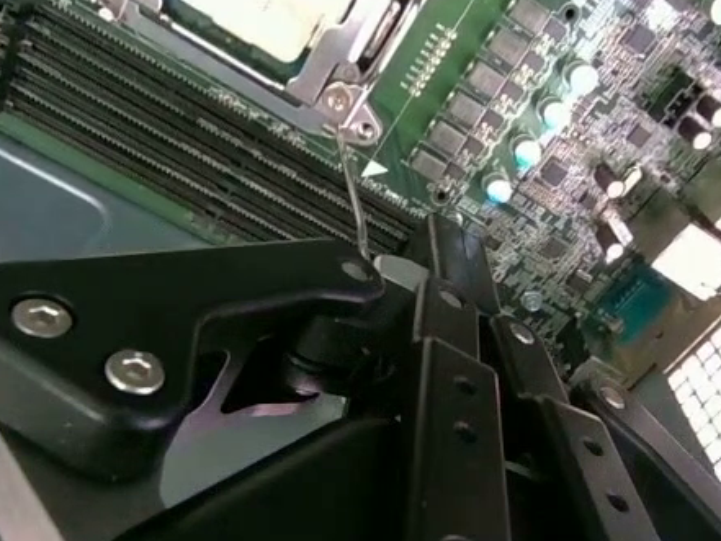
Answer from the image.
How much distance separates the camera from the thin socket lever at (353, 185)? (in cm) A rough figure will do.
21 cm.
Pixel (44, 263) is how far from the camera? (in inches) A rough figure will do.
3 in.
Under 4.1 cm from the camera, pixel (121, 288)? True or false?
False.
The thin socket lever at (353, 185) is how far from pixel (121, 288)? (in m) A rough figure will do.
0.13 m.
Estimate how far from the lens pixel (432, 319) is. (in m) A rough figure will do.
0.11 m.
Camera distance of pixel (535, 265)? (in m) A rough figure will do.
0.22 m.
